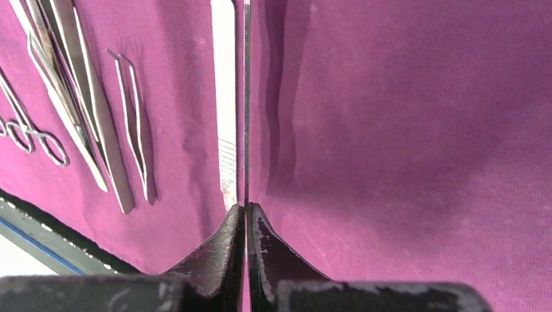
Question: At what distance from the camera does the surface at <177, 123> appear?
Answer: Roughly 0.157m.

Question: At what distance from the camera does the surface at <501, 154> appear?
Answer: Roughly 0.100m.

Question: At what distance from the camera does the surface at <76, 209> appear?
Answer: Roughly 0.279m.

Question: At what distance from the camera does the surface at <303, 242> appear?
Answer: Roughly 0.162m.

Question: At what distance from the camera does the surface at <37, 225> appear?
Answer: Roughly 0.381m.

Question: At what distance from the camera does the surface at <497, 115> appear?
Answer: Roughly 0.095m.

